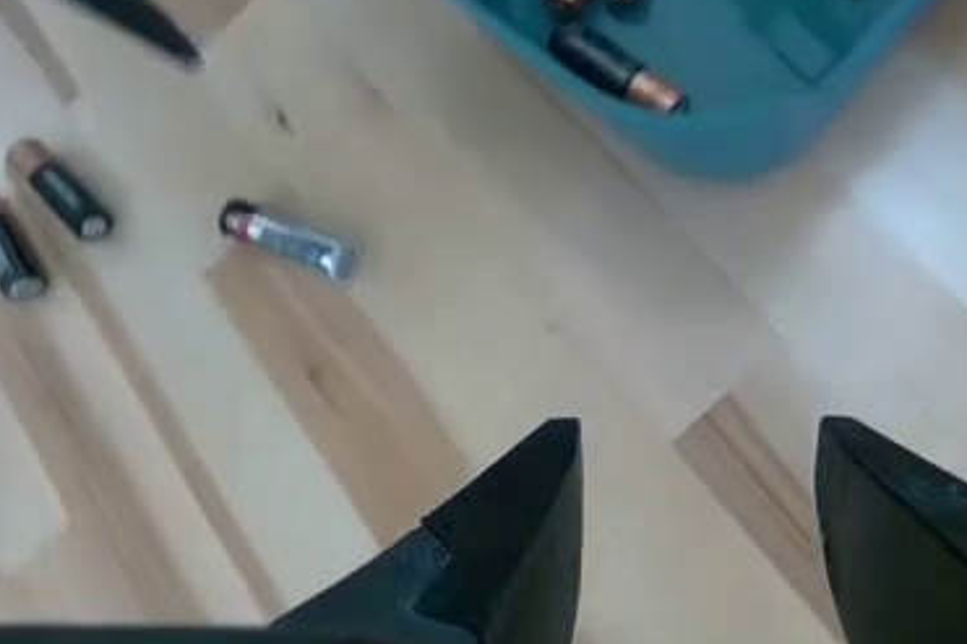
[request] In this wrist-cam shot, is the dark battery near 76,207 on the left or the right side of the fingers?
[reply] left
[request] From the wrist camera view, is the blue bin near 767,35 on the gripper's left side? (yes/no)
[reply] no
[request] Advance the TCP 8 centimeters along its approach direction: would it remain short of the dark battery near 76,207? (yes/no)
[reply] yes
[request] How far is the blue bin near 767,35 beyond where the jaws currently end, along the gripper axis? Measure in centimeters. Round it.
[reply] 18
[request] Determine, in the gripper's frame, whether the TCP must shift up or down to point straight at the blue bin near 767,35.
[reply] up
